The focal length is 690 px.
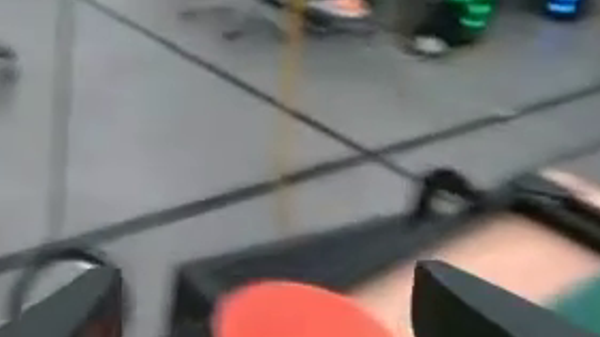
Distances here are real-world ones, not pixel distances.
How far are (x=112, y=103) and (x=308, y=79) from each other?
116.2 cm

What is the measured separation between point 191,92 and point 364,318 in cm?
275.4

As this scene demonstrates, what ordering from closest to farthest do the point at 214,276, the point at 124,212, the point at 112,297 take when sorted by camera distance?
the point at 112,297
the point at 214,276
the point at 124,212

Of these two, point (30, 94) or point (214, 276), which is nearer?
point (214, 276)

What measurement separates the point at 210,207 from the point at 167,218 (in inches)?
6.69

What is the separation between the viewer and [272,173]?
2615 mm

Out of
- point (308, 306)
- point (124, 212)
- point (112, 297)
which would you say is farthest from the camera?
point (124, 212)

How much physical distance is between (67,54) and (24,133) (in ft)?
2.963

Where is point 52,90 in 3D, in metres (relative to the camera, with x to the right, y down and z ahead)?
(-1.060, -0.333, 2.840)

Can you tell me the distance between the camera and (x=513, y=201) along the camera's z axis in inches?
30.57

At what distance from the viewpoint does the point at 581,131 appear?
12.211 ft

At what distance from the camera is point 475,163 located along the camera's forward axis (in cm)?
305.9

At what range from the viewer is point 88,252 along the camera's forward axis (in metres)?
1.520

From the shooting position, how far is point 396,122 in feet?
10.960

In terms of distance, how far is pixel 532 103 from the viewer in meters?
4.015

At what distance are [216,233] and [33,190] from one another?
0.610 meters

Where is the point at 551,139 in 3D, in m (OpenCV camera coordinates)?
(1.189, -0.139, 3.533)

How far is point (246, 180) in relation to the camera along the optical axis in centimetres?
251.9

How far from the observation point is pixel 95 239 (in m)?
1.979

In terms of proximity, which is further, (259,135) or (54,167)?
(259,135)

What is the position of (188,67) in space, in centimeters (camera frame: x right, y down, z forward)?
(-56.6, -50.9, 343.8)

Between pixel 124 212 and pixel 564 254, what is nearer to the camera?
pixel 564 254

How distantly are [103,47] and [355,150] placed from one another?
1394mm
